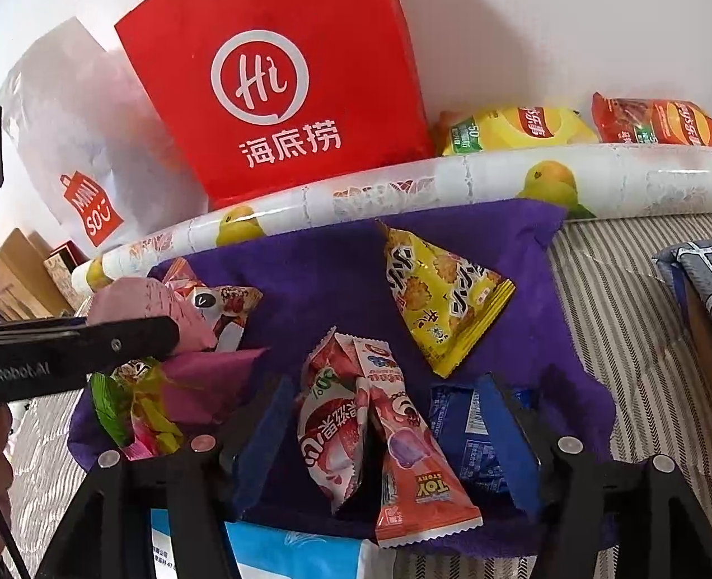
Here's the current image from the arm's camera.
Input: depth of the surface at column 270, row 174
Tell me briefly.
Output: Around 11.9 inches.
Input: From this vantage point, how far off is the surface at column 468, row 333? Tell me briefly.
Output: Somewhere near 7.4 inches.
Input: Please tell me whether the surface at column 427, row 177 or the surface at column 161, row 367 is farther from the camera. Answer in a sentence.
Output: I think the surface at column 427, row 177.
Input: Compared with the surface at column 387, row 120, is the surface at column 440, row 433 farther from the camera? Reply YES or NO.
Output: NO
Input: Quick check: how far is the surface at column 270, row 174 from the surface at column 468, row 333? Tell me briefly.
Output: Approximately 8.9 inches.
Input: distance camera the surface at column 135, row 138
Tell me briefly.
Output: Estimated at 11.2 inches.
